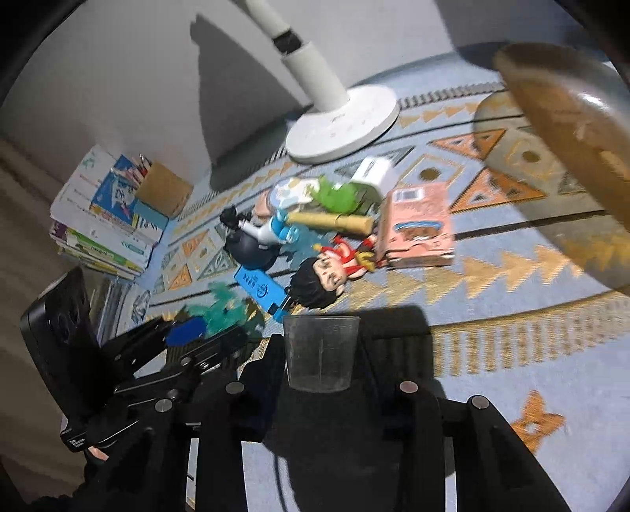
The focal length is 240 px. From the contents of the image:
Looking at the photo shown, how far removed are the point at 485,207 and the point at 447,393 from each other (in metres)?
0.134

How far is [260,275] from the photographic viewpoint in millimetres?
217

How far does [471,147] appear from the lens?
166 mm

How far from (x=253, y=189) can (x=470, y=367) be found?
0.324m

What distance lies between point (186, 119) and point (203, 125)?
0.039m

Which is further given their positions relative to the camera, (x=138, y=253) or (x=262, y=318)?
(x=138, y=253)

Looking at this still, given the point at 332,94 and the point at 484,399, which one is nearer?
the point at 484,399

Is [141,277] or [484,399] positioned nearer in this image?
[484,399]

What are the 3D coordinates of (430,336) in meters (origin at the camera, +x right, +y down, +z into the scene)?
(0.071, 0.036, 0.139)

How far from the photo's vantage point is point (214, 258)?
305 millimetres

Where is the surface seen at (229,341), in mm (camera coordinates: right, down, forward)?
(-63, 44, 161)

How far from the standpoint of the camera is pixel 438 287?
14.8 cm

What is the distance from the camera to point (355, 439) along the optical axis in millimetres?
137

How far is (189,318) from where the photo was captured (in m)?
0.182

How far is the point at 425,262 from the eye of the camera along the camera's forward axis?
151 mm

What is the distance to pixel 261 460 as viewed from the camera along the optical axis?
16.2 centimetres

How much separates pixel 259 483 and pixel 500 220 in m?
0.288

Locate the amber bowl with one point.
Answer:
(566,157)
